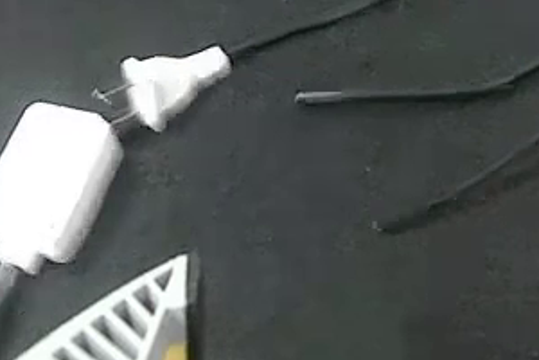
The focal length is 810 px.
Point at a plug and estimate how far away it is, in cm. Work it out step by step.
Position in the image: (58, 164)
Edges: (8, 263), (85, 110)
Size in the image = √((85 - 8)² + (263 - 110)²) = 171 px
Physical size ≈ 6.1 cm
Distance from the camera = focal length × physical size / size in the image = 810 × 6.1 / 171 = 28.9 cm
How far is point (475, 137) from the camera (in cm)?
29.7
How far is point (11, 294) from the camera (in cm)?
27.7
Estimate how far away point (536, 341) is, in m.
0.249
